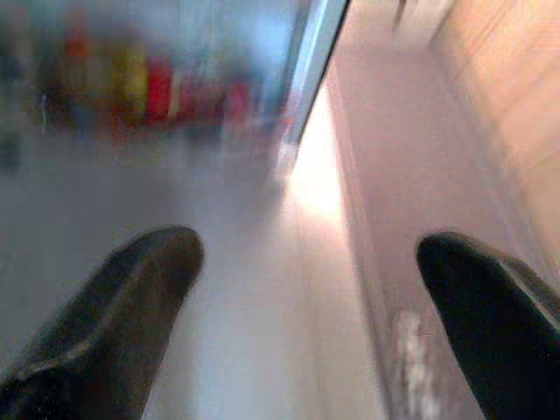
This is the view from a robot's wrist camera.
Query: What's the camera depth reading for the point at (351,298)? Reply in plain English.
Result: In this image, the depth of the point at (351,298) is roughly 73 centimetres.
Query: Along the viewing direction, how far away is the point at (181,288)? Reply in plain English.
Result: Looking through the camera, the point at (181,288) is about 9 centimetres away.
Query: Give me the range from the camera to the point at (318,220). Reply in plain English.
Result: The picture puts the point at (318,220) at a depth of 79 centimetres.
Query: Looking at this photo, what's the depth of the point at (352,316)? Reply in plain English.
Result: Looking through the camera, the point at (352,316) is about 71 centimetres away.
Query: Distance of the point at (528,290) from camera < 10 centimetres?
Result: yes
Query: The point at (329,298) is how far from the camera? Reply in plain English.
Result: From the look of it, the point at (329,298) is 72 centimetres from the camera.
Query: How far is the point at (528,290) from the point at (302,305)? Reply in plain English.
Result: The segment joining the point at (528,290) and the point at (302,305) has a length of 66 centimetres.
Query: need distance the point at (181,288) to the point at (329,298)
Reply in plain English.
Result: The direct distance between the point at (181,288) and the point at (329,298) works out to 66 centimetres.
